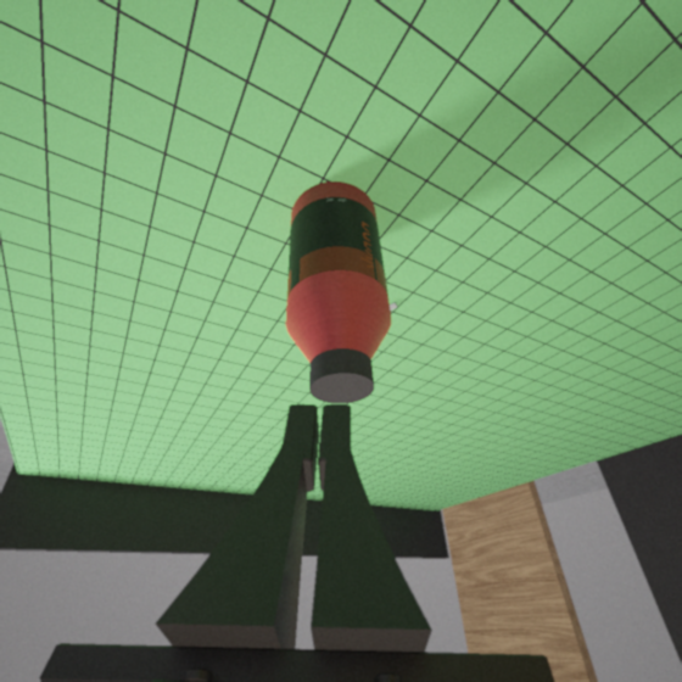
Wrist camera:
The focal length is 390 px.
Q1. Which is further into the scene, the bottle seen at <336, 290> or the surface at <543, 154>?
A1. The surface at <543, 154>

Q2. Tell me the distance between the camera and the surface at <529, 383>.
A2. 44.7 centimetres

Q3. Could you work out the distance between the surface at <445, 205> and the bottle seen at <336, 290>?
A3. 11.3 centimetres

Q4. Out of the surface at <613, 481> and the surface at <98, 78>, which one is the farther away?
A4. The surface at <613, 481>

Q5. How far off is the surface at <412, 156> from whoever took this picture?
A5. 21.8 centimetres

Q6. need distance the surface at <529, 383> to the surface at <98, 78>
A6. 45.5 centimetres

Q7. Is it more than 43 centimetres from the camera to the surface at <331, 342>?
A7. No

